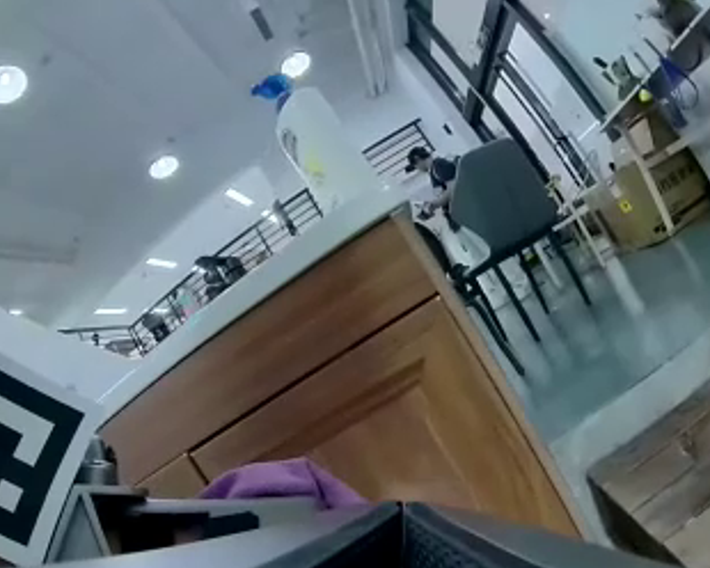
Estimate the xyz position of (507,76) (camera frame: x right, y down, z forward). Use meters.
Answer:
(1.696, -2.505, 3.609)

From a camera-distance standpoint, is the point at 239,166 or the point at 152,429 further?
the point at 239,166

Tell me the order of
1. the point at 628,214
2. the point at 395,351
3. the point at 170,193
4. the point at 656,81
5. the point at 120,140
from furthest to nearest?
the point at 170,193 → the point at 120,140 → the point at 628,214 → the point at 656,81 → the point at 395,351

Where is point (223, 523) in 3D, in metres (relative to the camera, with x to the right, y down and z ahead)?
(-0.061, 0.101, 0.127)

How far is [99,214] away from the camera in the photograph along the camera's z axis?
513.7 cm

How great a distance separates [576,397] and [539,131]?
13.008 ft

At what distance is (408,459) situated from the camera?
265 mm

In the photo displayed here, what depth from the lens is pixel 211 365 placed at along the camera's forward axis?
0.298m

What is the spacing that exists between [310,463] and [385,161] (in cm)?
626.5

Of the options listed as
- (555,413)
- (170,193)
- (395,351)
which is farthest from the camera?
(170,193)

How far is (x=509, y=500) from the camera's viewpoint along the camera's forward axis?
0.779 ft

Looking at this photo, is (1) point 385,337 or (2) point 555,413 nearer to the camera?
(1) point 385,337

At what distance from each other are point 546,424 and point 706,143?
2.010 m

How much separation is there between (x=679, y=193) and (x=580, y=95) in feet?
5.449

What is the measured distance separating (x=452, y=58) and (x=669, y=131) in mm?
3670

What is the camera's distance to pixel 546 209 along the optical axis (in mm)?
1324

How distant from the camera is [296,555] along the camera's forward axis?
0.214 feet

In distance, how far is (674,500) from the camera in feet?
1.078

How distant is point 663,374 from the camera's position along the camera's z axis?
1.764 ft

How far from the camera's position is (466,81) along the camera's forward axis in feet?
14.699

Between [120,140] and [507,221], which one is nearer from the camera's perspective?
[507,221]

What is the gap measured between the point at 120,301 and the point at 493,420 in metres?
7.058

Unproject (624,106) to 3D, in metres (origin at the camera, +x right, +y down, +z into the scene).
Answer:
(1.289, -0.944, 1.355)
